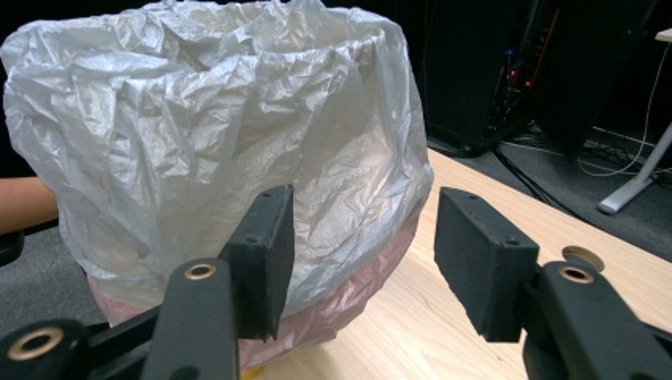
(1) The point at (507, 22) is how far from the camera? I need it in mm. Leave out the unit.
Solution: 1521
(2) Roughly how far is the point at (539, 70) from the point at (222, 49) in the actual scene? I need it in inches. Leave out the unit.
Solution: 85.9
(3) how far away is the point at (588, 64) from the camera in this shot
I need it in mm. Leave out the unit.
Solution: 1550
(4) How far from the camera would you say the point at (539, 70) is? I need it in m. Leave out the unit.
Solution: 1.957
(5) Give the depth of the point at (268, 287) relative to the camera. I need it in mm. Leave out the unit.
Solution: 73
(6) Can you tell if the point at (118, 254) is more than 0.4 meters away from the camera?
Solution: no
